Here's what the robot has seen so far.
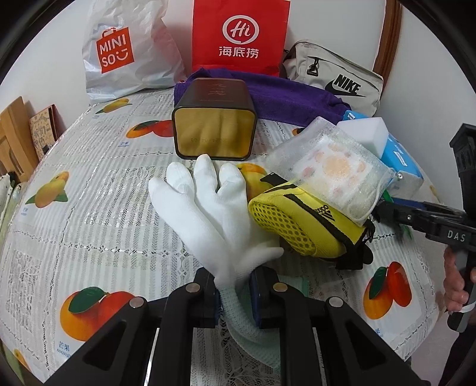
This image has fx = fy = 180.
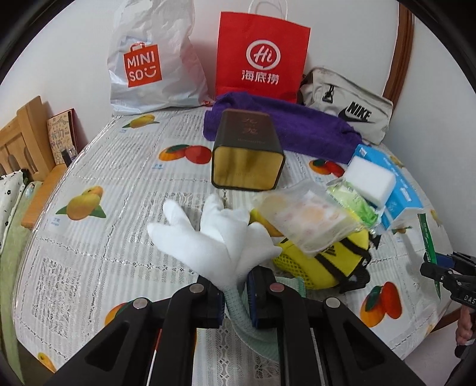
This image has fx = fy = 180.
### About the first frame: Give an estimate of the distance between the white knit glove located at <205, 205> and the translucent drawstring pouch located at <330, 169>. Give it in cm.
11.5 cm

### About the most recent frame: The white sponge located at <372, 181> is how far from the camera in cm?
20.7 cm

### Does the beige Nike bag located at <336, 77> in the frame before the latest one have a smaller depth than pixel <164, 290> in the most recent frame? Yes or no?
no

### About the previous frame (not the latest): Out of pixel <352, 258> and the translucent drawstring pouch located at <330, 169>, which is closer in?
pixel <352, 258>

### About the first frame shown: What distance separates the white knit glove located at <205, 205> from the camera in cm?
12.9 cm

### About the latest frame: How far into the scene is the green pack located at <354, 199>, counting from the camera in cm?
19.8 cm

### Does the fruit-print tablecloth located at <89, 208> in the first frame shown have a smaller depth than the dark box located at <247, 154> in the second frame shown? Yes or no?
yes

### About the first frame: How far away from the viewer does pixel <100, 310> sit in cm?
8.8 cm

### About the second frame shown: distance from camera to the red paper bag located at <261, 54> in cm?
33.0 cm

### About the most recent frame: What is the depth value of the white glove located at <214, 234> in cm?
11.6 cm

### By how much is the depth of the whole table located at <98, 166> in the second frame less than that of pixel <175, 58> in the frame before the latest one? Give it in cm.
7.3 cm

